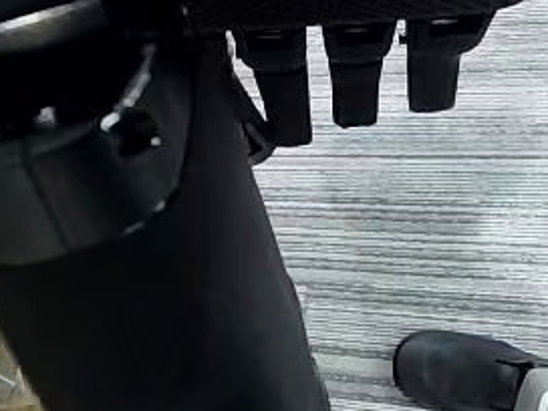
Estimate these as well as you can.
<question>I need to know: is point [182, 359] over 200 mm from the camera?</question>
<answer>No.</answer>
<question>I need to know: is point [355, 109] over 400 mm from the camera?</question>
<answer>No.</answer>
<question>I need to know: is point [103, 264] over 30 mm from the camera?</question>
<answer>Yes.</answer>
<question>I need to know: is point [224, 198] over 40 mm from the camera?</question>
<answer>Yes.</answer>
<question>I need to know: is point [482, 7] over 96 mm from the camera?</question>
<answer>No.</answer>
<question>I need to know: is point [230, 327] over 200 mm from the camera?</question>
<answer>No.</answer>
<question>Tell me the distance from the camera to point [343, 168].</question>
<answer>Estimated at 580 mm.</answer>
